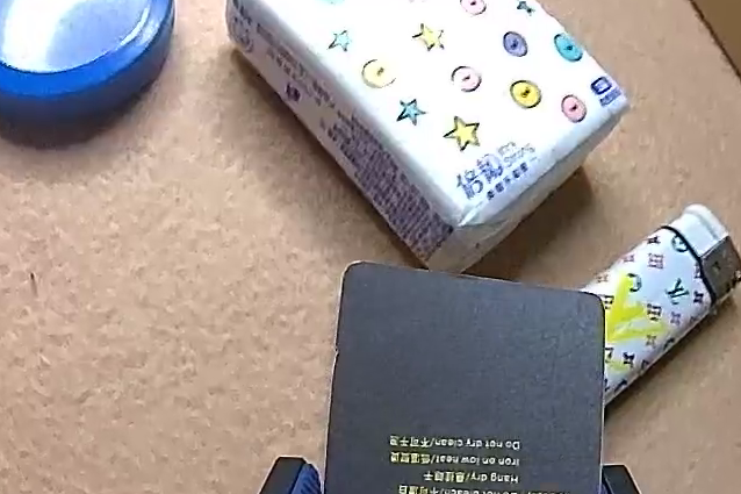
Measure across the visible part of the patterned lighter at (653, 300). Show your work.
Physical size ≈ 2.3 cm
Edge pixels: (618, 259), (686, 337)
Size in the image = √((686 − 618)² + (337 − 259)²) = 103 px
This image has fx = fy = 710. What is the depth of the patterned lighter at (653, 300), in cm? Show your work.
Depth = focal length × physical size / size in the image = 710 × 2.3 / 103 = 15.9 cm
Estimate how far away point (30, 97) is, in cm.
11.9
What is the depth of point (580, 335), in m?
0.119
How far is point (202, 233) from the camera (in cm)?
13.3
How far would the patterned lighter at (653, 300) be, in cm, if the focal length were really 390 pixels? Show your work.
Depth = focal length × physical size / size in the image = 390 × 2.3 / 103 = 8.7 cm
